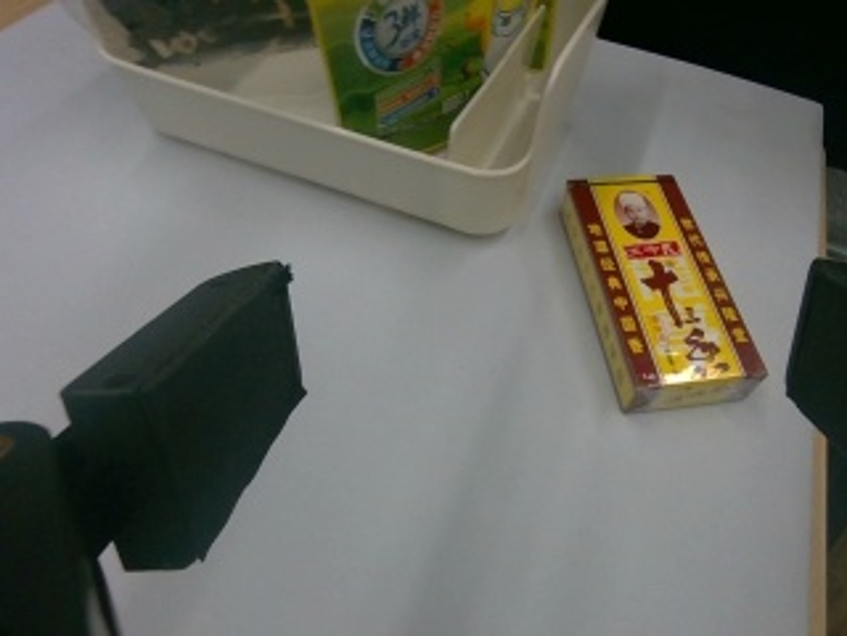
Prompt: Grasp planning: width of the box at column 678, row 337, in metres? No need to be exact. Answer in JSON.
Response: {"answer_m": 0.06}

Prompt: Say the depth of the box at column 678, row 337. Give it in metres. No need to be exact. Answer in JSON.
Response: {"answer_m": 0.24}

